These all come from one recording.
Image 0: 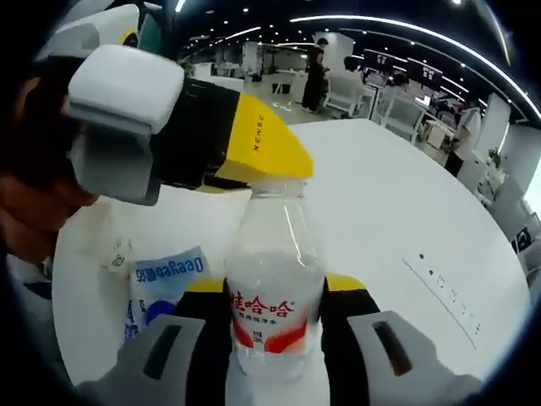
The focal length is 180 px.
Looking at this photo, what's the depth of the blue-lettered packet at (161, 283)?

Approx. 14.6 cm.

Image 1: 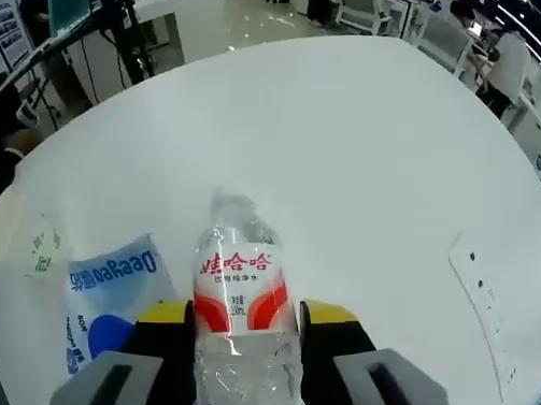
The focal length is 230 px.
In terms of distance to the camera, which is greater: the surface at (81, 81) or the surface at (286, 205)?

The surface at (81, 81).

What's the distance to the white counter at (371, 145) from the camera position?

Approx. 23.2 cm.

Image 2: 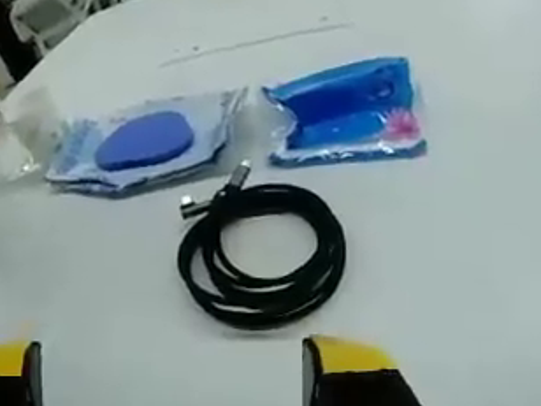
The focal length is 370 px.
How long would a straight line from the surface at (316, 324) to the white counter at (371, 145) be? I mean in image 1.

Approx. 21.0 cm.

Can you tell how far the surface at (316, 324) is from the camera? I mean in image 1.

Approx. 8.2 cm.

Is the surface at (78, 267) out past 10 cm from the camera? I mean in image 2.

Yes.

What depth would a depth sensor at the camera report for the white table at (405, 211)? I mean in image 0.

Approx. 26.5 cm.

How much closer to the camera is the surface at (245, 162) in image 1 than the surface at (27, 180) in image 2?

17.2 cm.

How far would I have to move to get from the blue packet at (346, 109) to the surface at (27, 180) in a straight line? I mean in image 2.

Approx. 37.2 cm.

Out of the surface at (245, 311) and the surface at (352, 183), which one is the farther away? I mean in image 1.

The surface at (352, 183).

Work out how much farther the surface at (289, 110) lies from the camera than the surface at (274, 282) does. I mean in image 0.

Approx. 295.2 cm.

